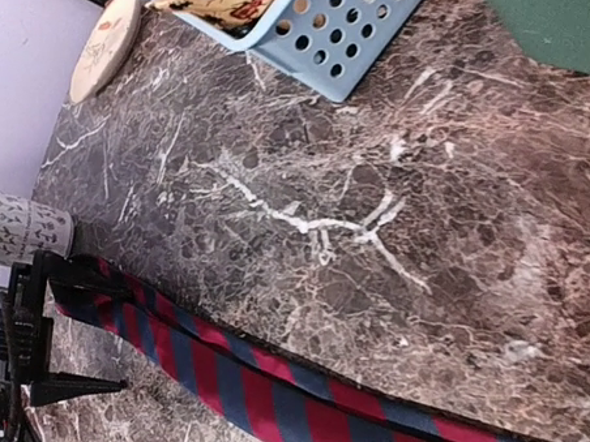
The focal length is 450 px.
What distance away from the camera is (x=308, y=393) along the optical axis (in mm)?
218

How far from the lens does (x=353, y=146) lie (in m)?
0.25

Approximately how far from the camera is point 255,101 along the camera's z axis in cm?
32.7

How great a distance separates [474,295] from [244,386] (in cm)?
13.7

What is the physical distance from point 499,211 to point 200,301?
0.678ft

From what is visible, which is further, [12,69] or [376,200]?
[12,69]

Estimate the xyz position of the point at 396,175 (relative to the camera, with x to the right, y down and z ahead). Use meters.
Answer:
(0.052, -0.024, 0.227)

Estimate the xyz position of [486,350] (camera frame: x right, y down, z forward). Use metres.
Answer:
(0.082, 0.054, 0.173)

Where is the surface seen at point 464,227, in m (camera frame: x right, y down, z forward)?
(0.077, 0.002, 0.195)

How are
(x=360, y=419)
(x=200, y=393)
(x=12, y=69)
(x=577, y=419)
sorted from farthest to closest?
(x=12, y=69), (x=200, y=393), (x=360, y=419), (x=577, y=419)

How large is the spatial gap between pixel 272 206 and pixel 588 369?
20.2 cm

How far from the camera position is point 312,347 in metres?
0.23

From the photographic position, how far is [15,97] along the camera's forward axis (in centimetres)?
71.1

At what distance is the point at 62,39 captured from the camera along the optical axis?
29.93 inches

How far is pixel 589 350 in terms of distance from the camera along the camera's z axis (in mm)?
144

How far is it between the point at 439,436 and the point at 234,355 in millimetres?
134

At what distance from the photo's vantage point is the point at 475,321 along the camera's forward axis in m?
0.18

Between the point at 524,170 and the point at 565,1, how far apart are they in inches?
3.13

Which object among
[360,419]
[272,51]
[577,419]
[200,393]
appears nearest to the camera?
[577,419]

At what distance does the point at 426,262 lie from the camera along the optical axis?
0.20m

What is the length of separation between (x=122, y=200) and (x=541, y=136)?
0.38 metres

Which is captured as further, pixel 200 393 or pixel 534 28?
pixel 200 393

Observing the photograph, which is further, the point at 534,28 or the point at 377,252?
the point at 377,252
